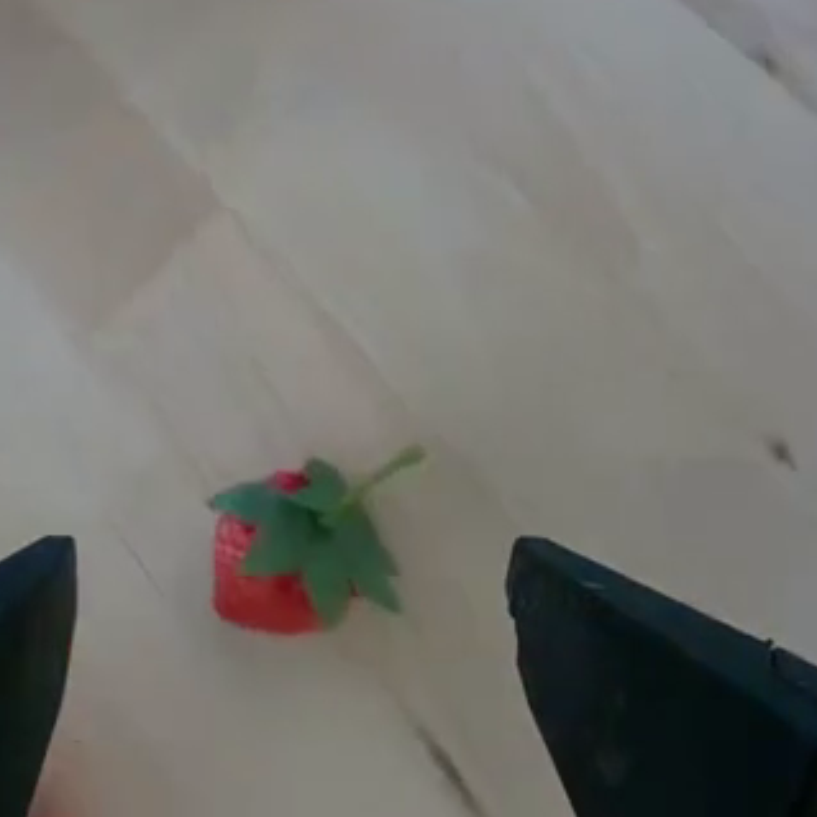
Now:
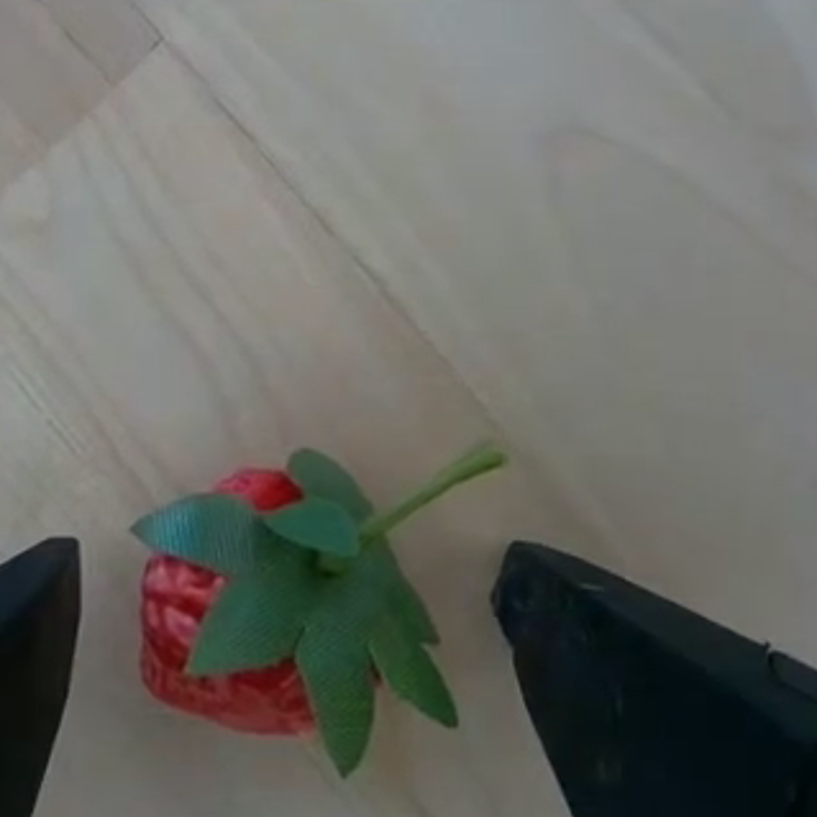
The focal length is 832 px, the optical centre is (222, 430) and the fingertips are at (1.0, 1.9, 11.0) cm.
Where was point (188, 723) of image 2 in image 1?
[237, 632]
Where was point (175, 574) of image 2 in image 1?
[234, 529]
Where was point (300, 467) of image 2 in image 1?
[311, 468]
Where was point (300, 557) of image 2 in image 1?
[308, 516]
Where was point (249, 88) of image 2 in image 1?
[278, 235]
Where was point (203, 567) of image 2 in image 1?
[249, 525]
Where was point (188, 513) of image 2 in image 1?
[240, 494]
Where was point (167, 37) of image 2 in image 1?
[226, 205]
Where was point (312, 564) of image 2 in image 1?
[315, 522]
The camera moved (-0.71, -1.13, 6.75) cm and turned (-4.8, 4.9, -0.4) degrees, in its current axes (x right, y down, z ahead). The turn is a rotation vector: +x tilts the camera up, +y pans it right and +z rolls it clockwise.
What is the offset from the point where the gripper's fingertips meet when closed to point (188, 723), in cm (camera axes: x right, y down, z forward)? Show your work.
In image 1: (237, 632)
Lens distortion: small
Without the rotation = (237, 632) rotated by (4.8, -4.9, 0.4) degrees = (165, 560)
Shift in y = 560 - 723 = -163 px
Pixels from centre = 560 - 430 = 130 px
Depth = (focal length * move down - pixels from centre * move ahead) / shift = (832 * (-1.13) - 130 * 6.75) / (-163) = (-940.16 - 877.5) / (-163) = -1817.66 / (-163) = 11.2 cm
Right of the camera = (x - centre x) * depth / focal length = (188 - 222) * 11.2 / 832 = -0.5 cm
Down from the camera = (y - centre y) * depth / focal length = (723 - 430) * 11.2 / 832 = 3.9 cm
Offset = (right, down, depth) - fingertips = (-0.5, 3.9, 11.2) - (1.0, 1.9, 11.0) = (-1.5, 2.0, 0.2) cm
Would closing now pinch that exact spot? no
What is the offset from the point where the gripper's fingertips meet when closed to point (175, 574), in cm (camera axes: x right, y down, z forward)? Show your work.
In image 1: (234, 529)
Lens distortion: small
Without the rotation = (234, 529) rotated by (4.8, -4.9, 0.4) degrees = (162, 459)
Shift in y = 459 - 574 = -115 px
Pixels from centre = 459 - 430 = 29 px
Depth = (focal length * move down - pixels from centre * move ahead) / shift = (832 * (-1.13) - 29 * 6.75) / (-115) = (-940.16 - 195.75) / (-115) = -1135.91 / (-115) = 9.9 cm
Right of the camera = (x - centre x) * depth / focal length = (175 - 222) * 9.9 / 832 = -0.6 cm
Down from the camera = (y - centre y) * depth / focal length = (574 - 430) * 9.9 / 832 = 1.7 cm
Offset = (right, down, depth) - fingertips = (-0.6, 1.7, 9.9) - (1.0, 1.9, 11.0) = (-1.6, -0.2, -1.1) cm
Would closing now pinch that exact spot? yes
